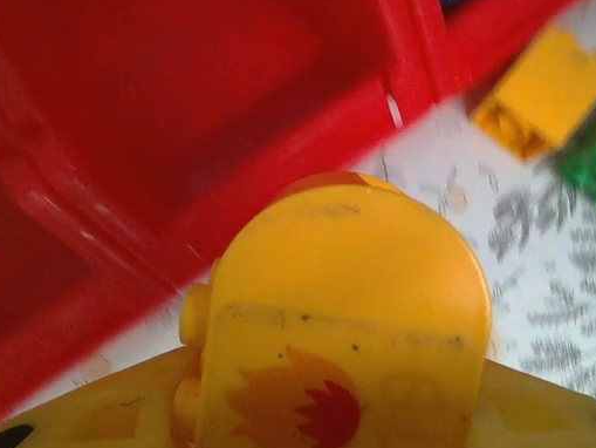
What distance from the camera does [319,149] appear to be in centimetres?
16.3

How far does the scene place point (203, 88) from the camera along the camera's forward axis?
20.8 centimetres

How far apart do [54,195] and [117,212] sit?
1.8 centimetres

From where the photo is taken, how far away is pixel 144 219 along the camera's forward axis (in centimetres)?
14.9

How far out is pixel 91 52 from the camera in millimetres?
212

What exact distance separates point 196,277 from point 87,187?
0.172ft

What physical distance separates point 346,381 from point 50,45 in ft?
0.659

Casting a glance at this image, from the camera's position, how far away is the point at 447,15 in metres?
0.164

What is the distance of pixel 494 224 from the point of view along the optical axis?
19.6 cm

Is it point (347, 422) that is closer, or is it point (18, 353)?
point (347, 422)

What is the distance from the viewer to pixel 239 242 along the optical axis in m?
0.065

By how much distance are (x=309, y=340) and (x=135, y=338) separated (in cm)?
15.9

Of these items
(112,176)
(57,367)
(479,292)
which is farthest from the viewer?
(57,367)

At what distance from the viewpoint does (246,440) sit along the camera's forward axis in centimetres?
6.5

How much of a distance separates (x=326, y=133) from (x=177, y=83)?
8.8 cm

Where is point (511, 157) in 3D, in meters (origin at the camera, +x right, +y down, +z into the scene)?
(0.095, -0.029, 0.198)

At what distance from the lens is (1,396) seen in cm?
16.7

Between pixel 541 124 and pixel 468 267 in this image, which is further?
pixel 541 124

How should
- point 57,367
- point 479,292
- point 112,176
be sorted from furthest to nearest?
1. point 57,367
2. point 112,176
3. point 479,292

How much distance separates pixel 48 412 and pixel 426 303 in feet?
0.186

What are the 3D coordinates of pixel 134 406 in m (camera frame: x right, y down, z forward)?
(-0.025, 0.027, 0.070)

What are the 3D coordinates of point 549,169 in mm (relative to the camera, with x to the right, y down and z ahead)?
(111, -24, 197)

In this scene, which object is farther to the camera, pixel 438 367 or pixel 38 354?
pixel 38 354
